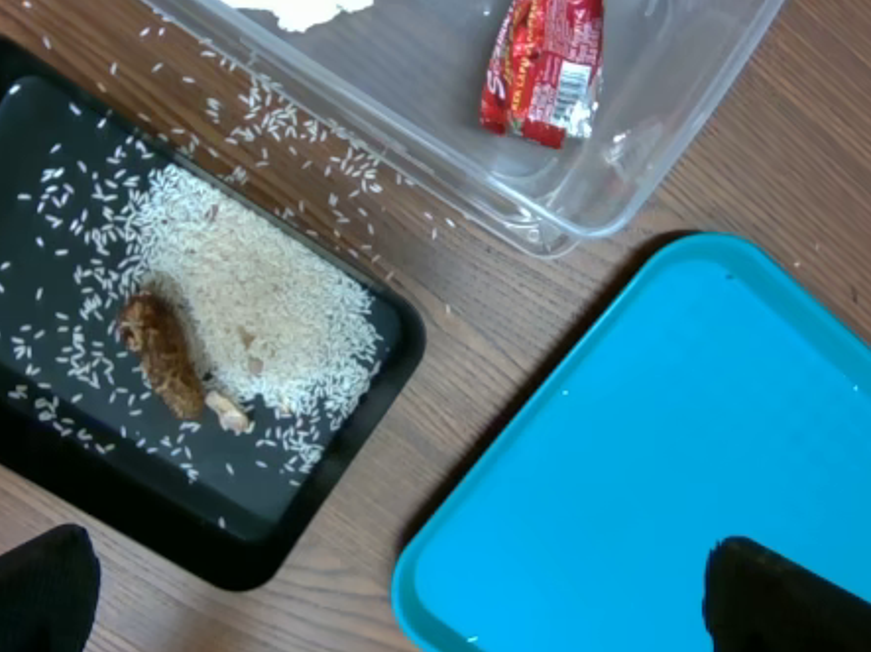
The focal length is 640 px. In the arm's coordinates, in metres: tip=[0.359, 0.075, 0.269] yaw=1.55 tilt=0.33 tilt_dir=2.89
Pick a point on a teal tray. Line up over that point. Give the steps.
Teal tray: at (720, 423)
Where the gripper would land: (368, 332)
Error right in the picture ≈ 0.213 m
Error up in the picture ≈ -0.056 m
Picture right, in the arm's axes = (cos(yaw), sin(yaw)) = (cos(1.55), sin(1.55)) = (0.021, 1.000)
Picture up, in the arm's axes = (-sin(yaw), cos(yaw)) = (-1.000, 0.021)
Move = error right × picture right + error up × picture up = 0.213 × (0.021, 1.000) + (-0.056) × (-1.000, 0.021) = (0.060, 0.212) m
Goal = tip + move = (0.359, 0.075) + (0.060, 0.212) = (0.419, 0.287) m
Length of the move = √(0.060² + 0.212²) = 0.220 m
Lined up before the move (within 0.02 m)? 0.220 ≥ 0.02, so no
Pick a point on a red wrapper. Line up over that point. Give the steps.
Red wrapper: at (545, 59)
Where the gripper would land: (368, 332)
Error right in the picture ≈ 0.088 m
Error up in the picture ≈ 0.142 m
Picture right, in the arm's axes = (cos(yaw), sin(yaw)) = (cos(1.55), sin(1.55)) = (0.021, 1.000)
Picture up, in the arm's axes = (-sin(yaw), cos(yaw)) = (-1.000, 0.021)
Move = error right × picture right + error up × picture up = 0.088 × (0.021, 1.000) + 0.142 × (-1.000, 0.021) = (-0.140, 0.091) m
Goal = tip + move = (0.359, 0.075) + (-0.140, 0.091) = (0.219, 0.166) m
Length of the move = √((-0.140)² + 0.091²) = 0.167 m
Lined up before the move (within 0.02 m)? 0.167 ≥ 0.02, so no
